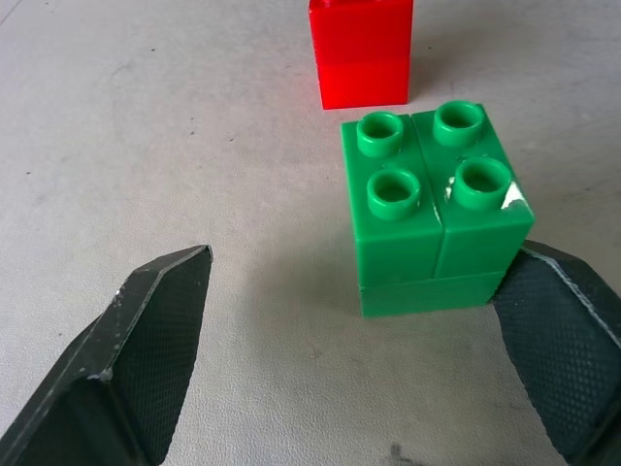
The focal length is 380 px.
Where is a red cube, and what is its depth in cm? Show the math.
Location: (361, 53)
Edges: (314, 54), (409, 54)
Size in the image = 409 - 314 = 95 px
Actual size ≈ 3.0 cm
Depth = focal length × actual size / size in the image = 380 × 3.0 / 95 = 12.0 cm
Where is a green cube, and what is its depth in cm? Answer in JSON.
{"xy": [432, 209], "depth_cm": 7.1}
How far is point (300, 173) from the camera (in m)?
0.127
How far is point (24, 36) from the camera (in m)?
0.205
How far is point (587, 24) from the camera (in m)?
0.143
